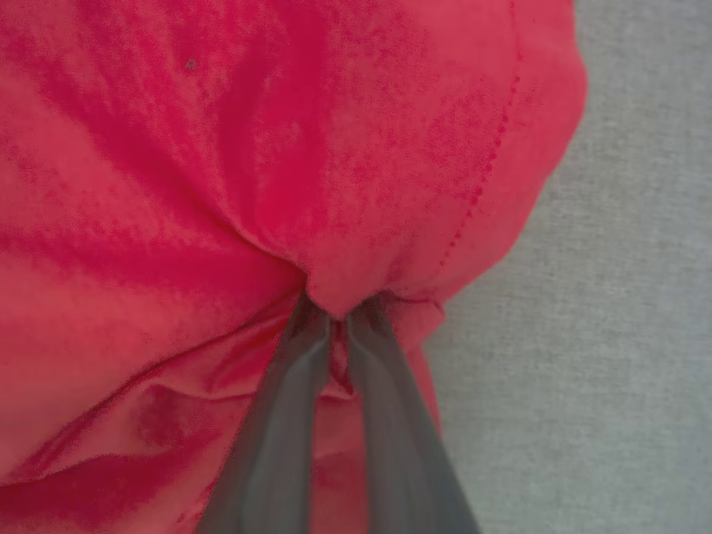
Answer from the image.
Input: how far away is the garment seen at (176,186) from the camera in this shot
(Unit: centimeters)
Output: 10 cm.
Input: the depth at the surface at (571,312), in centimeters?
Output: 11 cm.
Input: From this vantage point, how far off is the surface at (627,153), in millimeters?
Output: 104 mm.
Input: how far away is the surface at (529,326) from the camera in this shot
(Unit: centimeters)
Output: 11 cm.
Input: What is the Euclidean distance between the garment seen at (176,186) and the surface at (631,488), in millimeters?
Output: 171 mm.
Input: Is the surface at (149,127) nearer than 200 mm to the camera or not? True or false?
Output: True.
